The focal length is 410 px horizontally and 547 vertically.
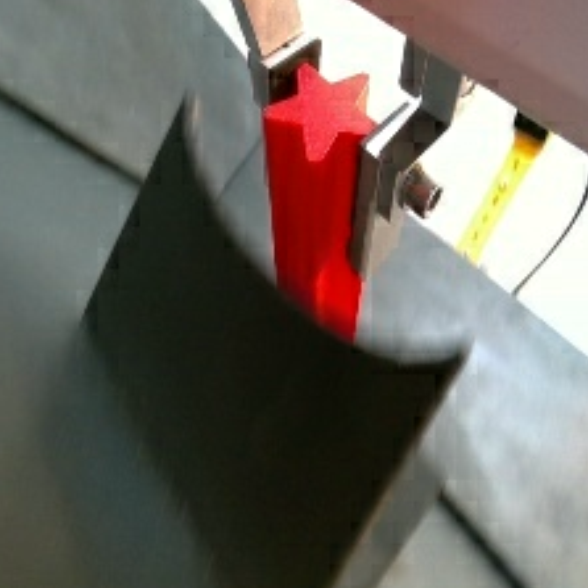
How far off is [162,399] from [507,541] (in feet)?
0.825

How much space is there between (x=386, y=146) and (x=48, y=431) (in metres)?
0.104

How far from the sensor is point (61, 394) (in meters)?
0.121

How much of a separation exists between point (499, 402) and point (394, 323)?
10.0 centimetres

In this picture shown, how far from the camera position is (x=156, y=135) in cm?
40.4

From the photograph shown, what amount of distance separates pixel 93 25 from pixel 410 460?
15.12 inches

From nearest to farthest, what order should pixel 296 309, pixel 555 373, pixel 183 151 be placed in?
pixel 296 309 < pixel 183 151 < pixel 555 373

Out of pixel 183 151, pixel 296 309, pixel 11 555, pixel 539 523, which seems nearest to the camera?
pixel 11 555

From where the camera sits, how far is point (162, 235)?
14.6 centimetres

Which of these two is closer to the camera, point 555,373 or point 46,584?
point 46,584

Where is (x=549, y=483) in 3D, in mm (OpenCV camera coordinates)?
(187, 104, 296)

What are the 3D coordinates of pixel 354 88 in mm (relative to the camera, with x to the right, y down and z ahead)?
(19, -48, 126)

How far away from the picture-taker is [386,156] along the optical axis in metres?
0.108

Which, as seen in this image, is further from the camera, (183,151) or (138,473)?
(183,151)

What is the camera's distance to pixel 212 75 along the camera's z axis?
48.5 cm

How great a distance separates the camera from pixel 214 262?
13.1 centimetres

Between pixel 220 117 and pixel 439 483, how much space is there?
1.349 ft

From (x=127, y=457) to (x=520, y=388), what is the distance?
1.077ft

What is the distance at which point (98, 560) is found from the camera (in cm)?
9.0

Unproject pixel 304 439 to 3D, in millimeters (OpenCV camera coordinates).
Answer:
(3, 28, 107)

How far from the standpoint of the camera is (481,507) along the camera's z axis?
0.934ft

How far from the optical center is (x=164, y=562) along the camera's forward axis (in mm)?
101

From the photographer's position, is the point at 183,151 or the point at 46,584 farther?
the point at 183,151
